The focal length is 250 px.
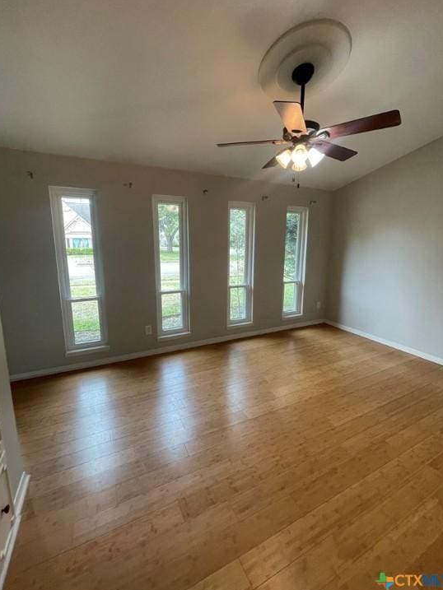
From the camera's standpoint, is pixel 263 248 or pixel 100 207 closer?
pixel 100 207

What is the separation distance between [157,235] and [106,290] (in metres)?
0.99

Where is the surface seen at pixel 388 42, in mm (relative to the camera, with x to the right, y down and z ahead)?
(1235, -1876, 1713)

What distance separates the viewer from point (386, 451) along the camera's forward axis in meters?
1.94

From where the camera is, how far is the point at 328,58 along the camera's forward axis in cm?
164

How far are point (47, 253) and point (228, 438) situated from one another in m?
2.76

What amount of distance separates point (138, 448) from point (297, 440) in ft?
4.19

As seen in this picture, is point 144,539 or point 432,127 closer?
point 144,539

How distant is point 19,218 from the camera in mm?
2667

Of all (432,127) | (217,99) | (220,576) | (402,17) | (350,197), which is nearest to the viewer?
(220,576)

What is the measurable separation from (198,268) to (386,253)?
2.95 m

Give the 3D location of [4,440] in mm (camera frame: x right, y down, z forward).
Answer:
(-1225, 818, 1450)

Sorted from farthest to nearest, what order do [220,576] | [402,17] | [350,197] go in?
[350,197]
[402,17]
[220,576]

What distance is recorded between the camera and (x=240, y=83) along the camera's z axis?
1.95 meters

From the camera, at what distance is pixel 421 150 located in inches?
126

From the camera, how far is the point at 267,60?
5.62ft

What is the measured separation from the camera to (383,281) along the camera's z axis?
3.87 metres

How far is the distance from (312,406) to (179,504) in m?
1.47

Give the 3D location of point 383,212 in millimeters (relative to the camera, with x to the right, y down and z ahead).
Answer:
(2540, -1303, 3734)

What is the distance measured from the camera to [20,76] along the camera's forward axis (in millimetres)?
1757

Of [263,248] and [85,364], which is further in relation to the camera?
[263,248]

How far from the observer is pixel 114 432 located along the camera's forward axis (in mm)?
2170

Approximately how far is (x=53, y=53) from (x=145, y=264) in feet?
6.90
